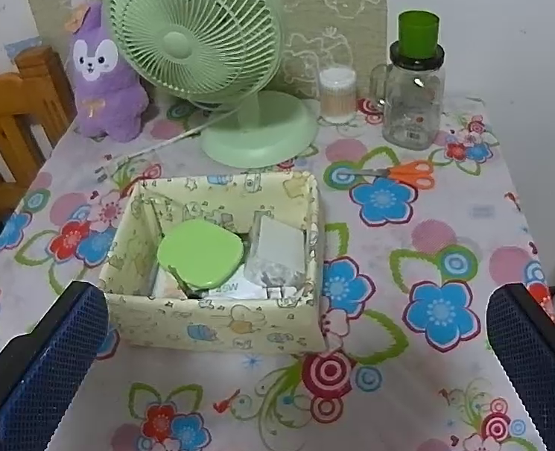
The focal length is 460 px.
What distance separates the surface at (45, 402) from the camera? (in millimetres) No need to be exact. Tell me briefly.
Roughly 84 mm from the viewpoint.
I need to know: is the surface at (431, 143) over 800 mm from the camera? Reply YES or NO.
NO
The surface at (431, 143) and the surface at (208, 250): distance? (in millimetres) No need to be exact. Answer in a sentence.
I'd say 360 mm.
Less than 1000 mm from the camera: is that where the surface at (501, 267) is? Reply YES or NO.
YES
So how far away from us is the surface at (408, 191) in this picture? (in millimetres) No need to be exact. Answer in a sentence.
I'd estimate 577 mm.
Is the surface at (228, 442) more remote from the camera than the surface at (208, 250)? Reply YES or NO.
NO
